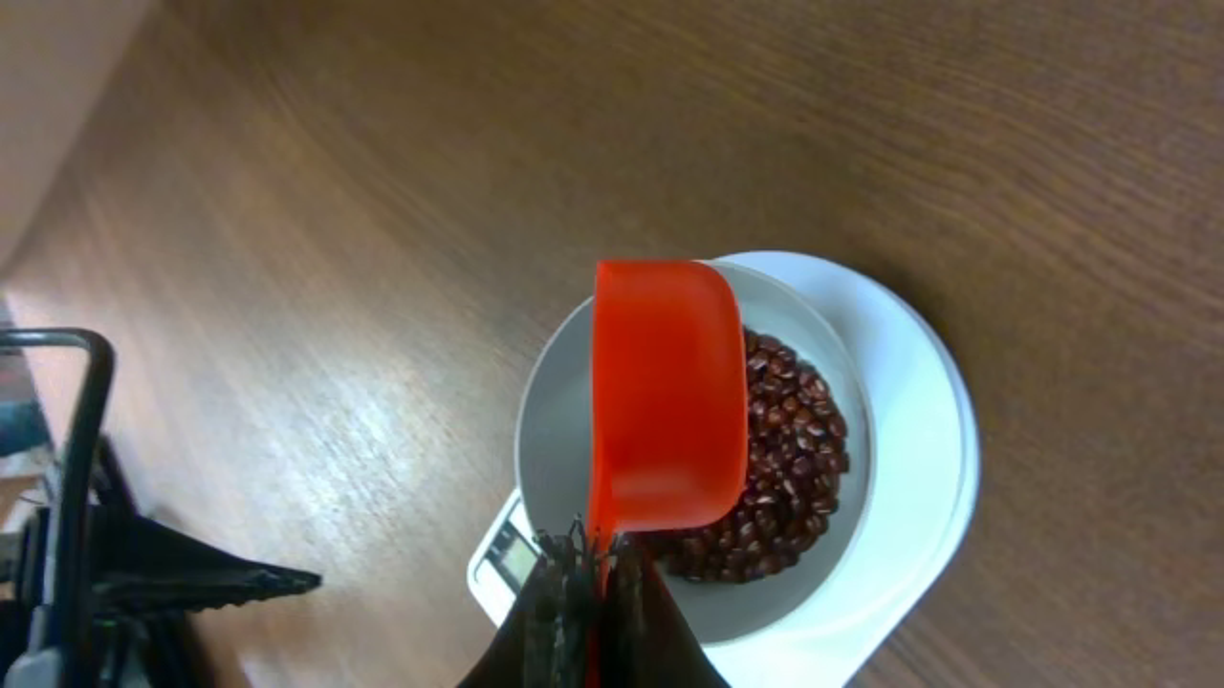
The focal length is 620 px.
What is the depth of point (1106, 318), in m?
0.219
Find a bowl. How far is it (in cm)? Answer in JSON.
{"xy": [729, 610], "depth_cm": 19.5}
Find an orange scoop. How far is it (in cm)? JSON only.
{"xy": [670, 333], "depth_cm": 10.6}
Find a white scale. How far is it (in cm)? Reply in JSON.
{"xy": [924, 478], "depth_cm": 20.2}
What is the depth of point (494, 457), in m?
0.334
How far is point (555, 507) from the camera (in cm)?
22.3
